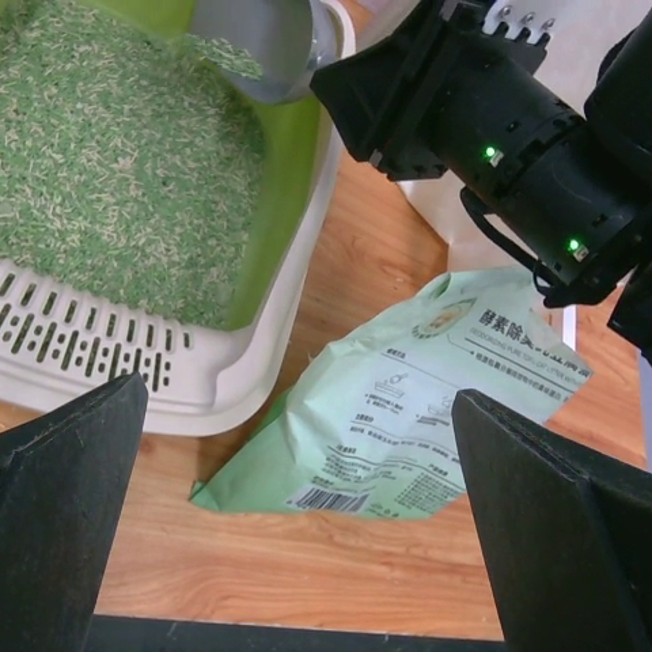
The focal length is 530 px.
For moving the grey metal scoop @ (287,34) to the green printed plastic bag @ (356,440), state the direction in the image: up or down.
down
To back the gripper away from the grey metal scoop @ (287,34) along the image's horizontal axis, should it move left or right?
right
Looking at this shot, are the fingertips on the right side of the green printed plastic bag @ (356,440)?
no
